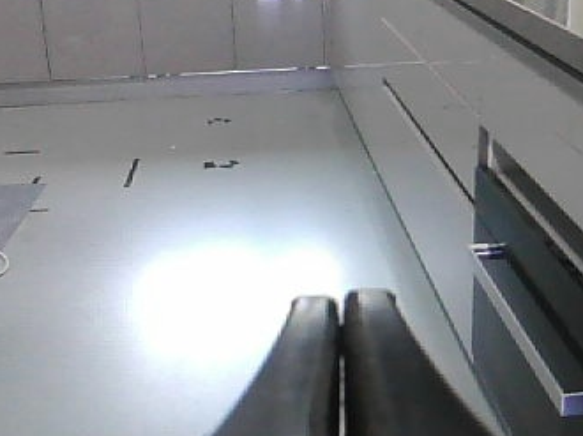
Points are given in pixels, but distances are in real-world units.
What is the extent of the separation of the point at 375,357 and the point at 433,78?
1733 millimetres

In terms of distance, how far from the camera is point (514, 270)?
4.424 feet

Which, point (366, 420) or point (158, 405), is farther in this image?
point (158, 405)

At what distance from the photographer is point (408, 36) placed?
6.561 feet

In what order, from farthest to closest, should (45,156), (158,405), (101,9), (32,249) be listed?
(101,9) > (45,156) > (32,249) > (158,405)

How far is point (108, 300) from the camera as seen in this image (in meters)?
2.17

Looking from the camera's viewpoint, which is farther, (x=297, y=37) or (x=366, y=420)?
(x=297, y=37)

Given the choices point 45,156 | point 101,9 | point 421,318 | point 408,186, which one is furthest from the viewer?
point 101,9

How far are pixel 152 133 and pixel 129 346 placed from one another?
61.84 inches

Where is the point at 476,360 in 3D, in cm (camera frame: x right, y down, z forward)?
(33.8, 26.0, 161.9)

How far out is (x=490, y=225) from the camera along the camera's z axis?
1464 millimetres

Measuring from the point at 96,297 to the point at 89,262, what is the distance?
209mm

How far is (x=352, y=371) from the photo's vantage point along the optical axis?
9.7 cm

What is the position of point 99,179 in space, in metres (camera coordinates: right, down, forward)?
(-0.639, -0.132, 2.964)

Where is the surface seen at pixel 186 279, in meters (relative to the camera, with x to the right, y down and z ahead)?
(-0.266, 0.155, 2.263)

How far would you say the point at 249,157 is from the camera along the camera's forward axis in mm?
3094

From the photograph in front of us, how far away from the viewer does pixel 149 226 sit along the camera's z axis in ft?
8.46

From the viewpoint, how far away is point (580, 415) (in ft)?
3.50

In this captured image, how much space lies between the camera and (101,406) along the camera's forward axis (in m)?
1.78

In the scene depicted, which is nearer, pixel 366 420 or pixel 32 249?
pixel 366 420

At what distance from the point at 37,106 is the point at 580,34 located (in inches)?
127.85

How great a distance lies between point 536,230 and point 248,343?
897 mm

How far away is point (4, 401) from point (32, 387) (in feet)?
0.20
